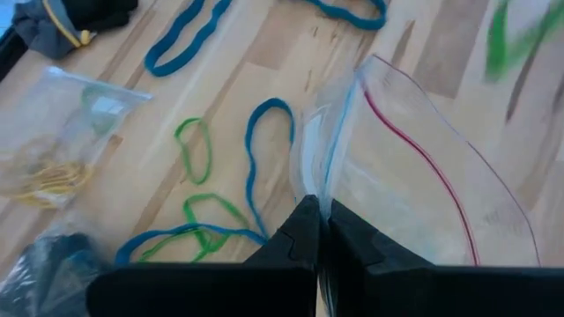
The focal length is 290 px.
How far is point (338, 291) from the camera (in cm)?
7.7
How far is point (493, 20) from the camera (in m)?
0.293
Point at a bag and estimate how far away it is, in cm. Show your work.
Position in the image: (59, 126)
Edges: (5, 195), (92, 81)
Apparent size = √((92 − 5)² + (195 − 81)²) = 143 px
True size ≈ 15.6 cm
Depth = focal length × true size / apparent size = 290 × 15.6 / 143 = 31.6 cm
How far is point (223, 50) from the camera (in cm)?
33.7
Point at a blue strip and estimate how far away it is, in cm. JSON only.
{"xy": [275, 102], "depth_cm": 29.6}
